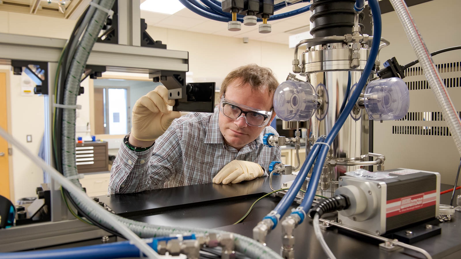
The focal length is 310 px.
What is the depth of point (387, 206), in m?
0.554
